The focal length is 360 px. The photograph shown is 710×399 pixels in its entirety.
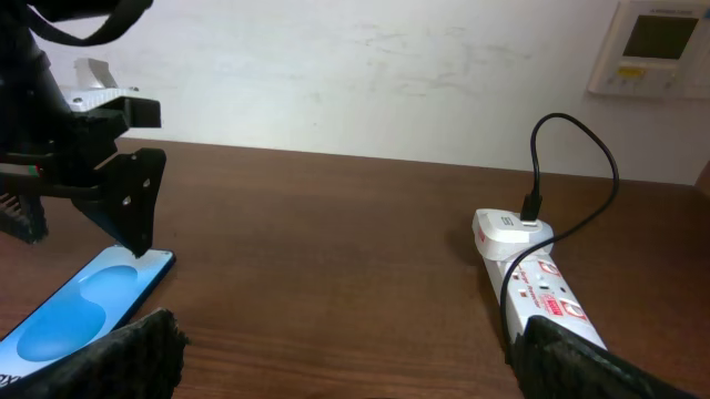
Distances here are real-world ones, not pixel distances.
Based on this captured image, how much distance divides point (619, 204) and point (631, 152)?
123 millimetres

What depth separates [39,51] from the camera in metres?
0.203

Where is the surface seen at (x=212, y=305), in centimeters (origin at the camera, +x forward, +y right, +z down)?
(31.7, -12.3, 9.5)

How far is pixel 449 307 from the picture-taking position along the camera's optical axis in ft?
1.088

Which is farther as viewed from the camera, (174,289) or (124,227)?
(174,289)

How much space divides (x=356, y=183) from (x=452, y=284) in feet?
0.753

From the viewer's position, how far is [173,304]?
31.5cm

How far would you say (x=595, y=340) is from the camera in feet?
0.914

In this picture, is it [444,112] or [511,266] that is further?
[444,112]

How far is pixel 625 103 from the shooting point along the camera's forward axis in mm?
561

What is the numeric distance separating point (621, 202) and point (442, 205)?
28.9cm

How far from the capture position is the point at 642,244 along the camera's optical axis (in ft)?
1.460

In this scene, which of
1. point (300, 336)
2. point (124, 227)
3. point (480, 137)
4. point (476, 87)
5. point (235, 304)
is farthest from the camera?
point (480, 137)

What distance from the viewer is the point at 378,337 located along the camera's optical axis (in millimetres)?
298

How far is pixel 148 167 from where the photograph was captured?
0.798 feet

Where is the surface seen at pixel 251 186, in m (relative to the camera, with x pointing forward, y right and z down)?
(0.510, -0.142, -0.016)

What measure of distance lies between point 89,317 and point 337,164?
0.393 metres
